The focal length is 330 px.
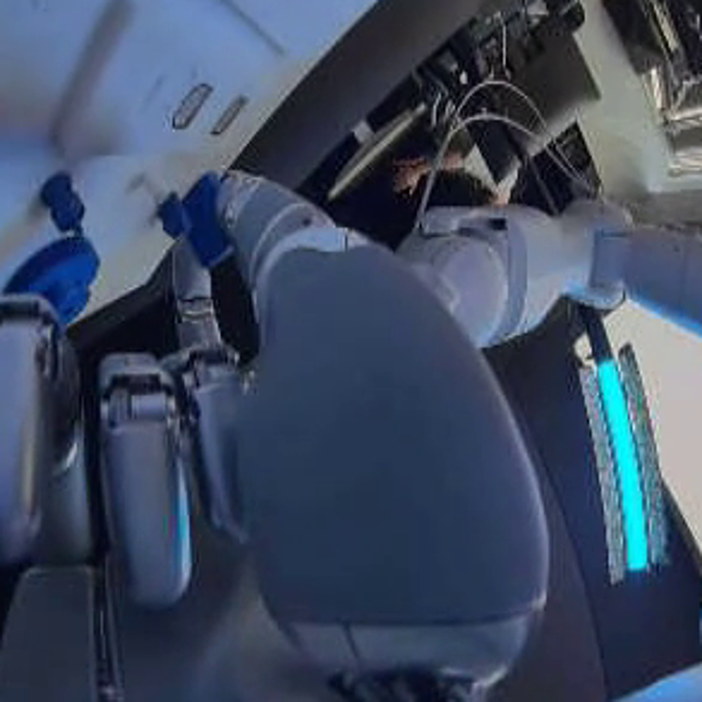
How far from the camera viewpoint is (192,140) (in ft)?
0.463

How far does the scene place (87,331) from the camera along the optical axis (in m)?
0.258

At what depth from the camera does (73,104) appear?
64mm

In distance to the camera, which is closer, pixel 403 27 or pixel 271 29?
pixel 271 29

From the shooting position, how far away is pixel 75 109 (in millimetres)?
65

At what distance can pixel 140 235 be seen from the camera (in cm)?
19.1

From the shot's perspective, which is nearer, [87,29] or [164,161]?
[87,29]

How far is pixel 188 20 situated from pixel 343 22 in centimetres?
12.7

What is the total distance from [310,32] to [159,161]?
0.104m

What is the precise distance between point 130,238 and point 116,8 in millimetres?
155

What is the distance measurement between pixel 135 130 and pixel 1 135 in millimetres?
56

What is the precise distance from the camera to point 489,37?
3.124ft

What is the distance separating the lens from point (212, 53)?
10.2 cm

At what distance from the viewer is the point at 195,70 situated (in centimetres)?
10.0

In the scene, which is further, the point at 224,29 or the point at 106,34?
the point at 224,29

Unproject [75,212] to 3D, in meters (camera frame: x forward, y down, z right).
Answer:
(0.088, -0.043, -0.104)

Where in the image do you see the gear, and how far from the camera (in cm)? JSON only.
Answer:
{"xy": [63, 271], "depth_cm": 11.0}

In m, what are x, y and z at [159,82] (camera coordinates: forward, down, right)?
(0.087, -0.080, -0.067)
